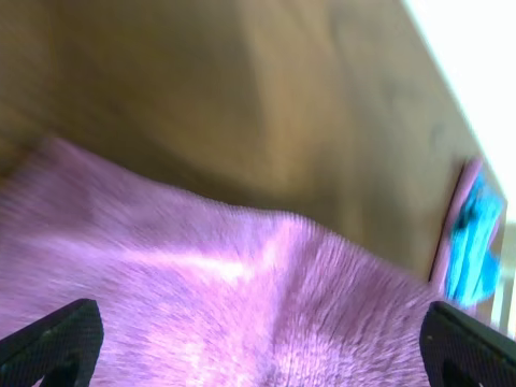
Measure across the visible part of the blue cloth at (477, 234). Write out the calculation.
Physical size ≈ 19.9 cm
Edges: (469, 306), (484, 180)
Size in pixels = √((484 − 469)² + (306 − 180)²) = 127 px
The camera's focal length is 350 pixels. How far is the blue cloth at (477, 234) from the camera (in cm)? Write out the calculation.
Distance from the camera = focal length × physical size / size in pixels = 350 × 19.9 / 127 = 54.8 cm
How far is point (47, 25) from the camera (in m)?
0.133
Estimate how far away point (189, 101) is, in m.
0.181
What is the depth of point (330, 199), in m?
0.282
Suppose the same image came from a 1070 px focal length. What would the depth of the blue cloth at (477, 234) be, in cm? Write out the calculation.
Distance from the camera = focal length × physical size / size in pixels = 1070 × 19.9 / 127 = 167.7 cm
